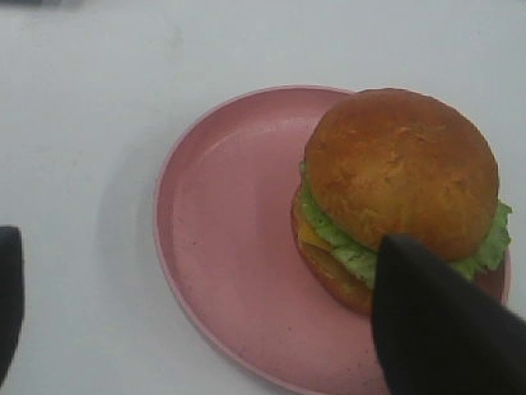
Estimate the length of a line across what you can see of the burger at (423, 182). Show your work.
Real size ≈ 11.5 cm
Edges: (292, 227), (494, 159)
Size in the image = √((494 − 292)² + (227 − 159)²) = 213 px
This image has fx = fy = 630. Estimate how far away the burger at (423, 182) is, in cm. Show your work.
Depth = focal length × real size ÷ size in the image = 630 × 11.5 ÷ 213 = 34.0 cm
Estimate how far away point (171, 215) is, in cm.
39.6
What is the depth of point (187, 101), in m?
0.465
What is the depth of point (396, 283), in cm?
11.1
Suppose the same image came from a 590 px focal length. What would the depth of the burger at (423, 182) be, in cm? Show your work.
Depth = focal length × real size ÷ size in the image = 590 × 11.5 ÷ 213 = 31.9 cm
